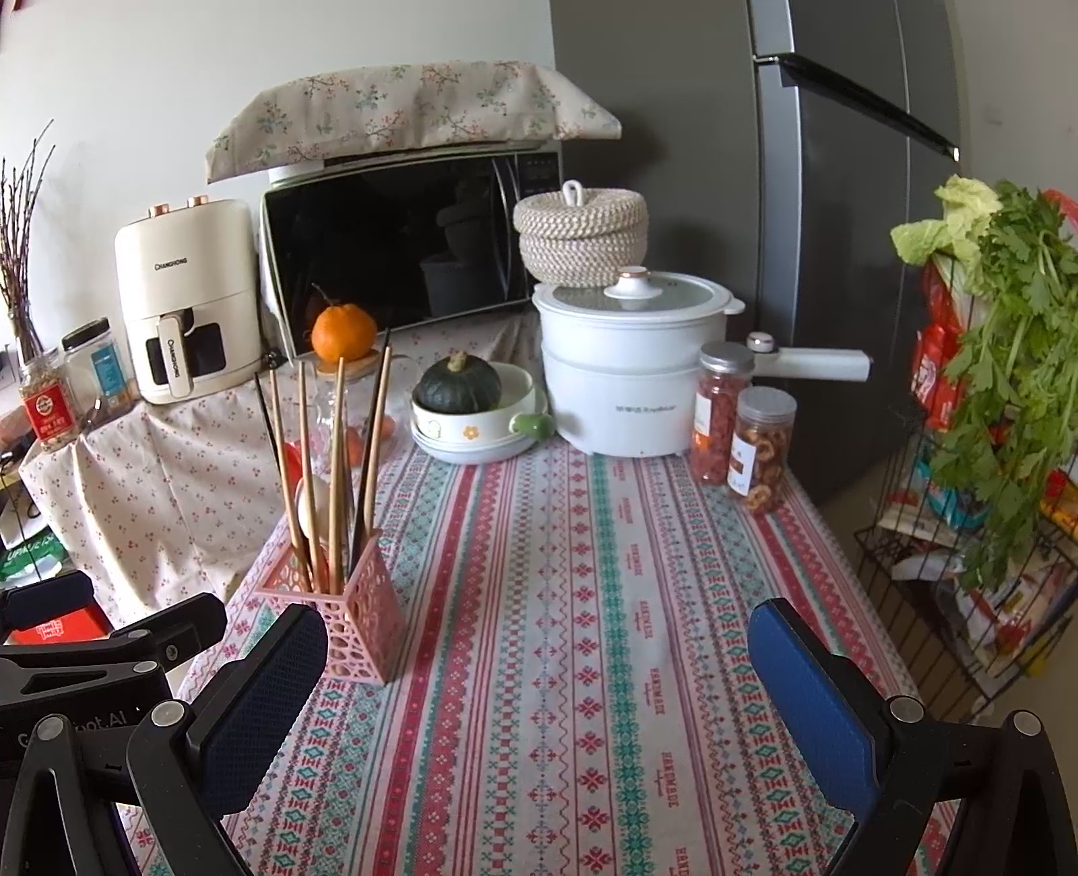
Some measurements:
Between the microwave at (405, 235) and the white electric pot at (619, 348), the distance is 37.9 cm.
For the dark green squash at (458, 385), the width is 10.1 cm.
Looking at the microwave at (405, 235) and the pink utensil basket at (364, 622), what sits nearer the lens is the pink utensil basket.
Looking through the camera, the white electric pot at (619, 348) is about 50.3 cm away.
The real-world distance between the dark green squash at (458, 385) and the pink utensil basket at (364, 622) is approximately 32.3 cm.
